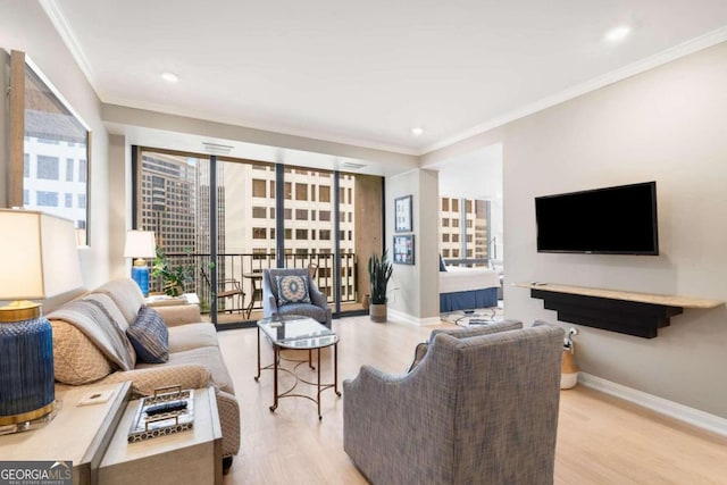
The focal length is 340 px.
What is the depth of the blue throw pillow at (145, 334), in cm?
216.4
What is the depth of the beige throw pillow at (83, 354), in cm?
147.9
